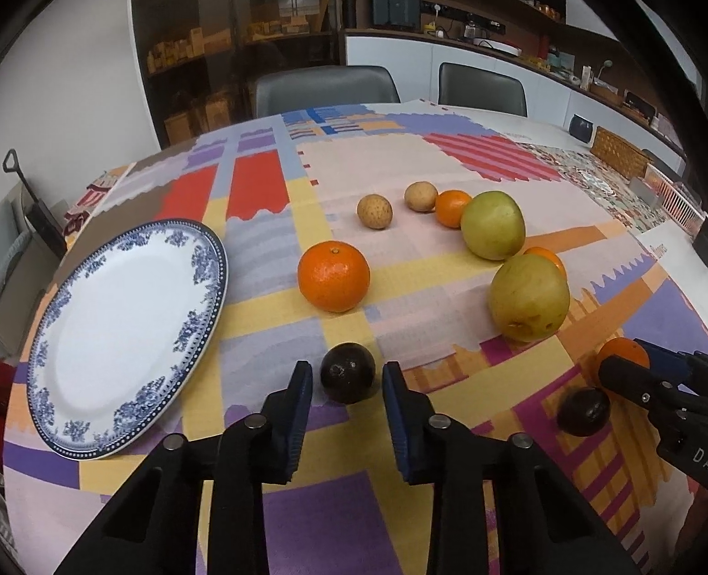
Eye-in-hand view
With the small dark fruit near (348,376) as zero, what's the depth of the blue-patterned plate near (123,317)? Give it in mm. Digits only.
Answer:
40
Range to the spot at pixel (400,226)? Give it in mm. Digits only.
Answer:
216
Estimate the camera's range to the spot at pixel (532,292). Give it in mm. Digits only.
Answer:
118
how far away is the spot at pixel (534,302) from the camera in this shot
Give it in mm. Digits only.
Answer:
116
The spot at pixel (194,209) — depth? Give it in mm. Digits only.
Answer:
251
